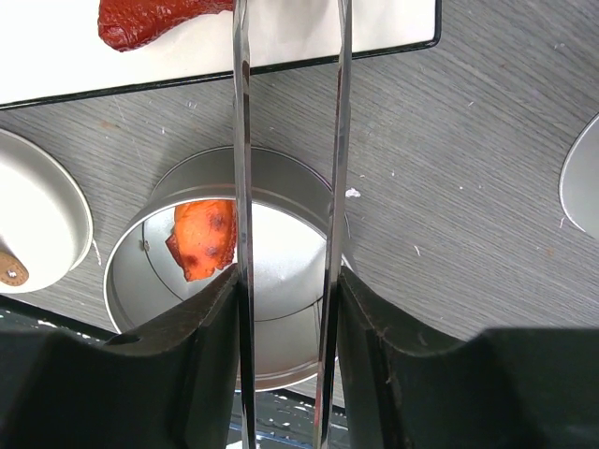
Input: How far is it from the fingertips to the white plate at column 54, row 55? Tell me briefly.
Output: Estimated at 147 mm.
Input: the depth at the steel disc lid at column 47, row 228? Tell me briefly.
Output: It's 214 mm away.
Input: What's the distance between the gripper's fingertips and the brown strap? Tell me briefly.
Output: Around 188 mm, I'd say.
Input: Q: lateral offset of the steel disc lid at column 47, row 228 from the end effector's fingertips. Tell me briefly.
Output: That's 143 mm to the left.
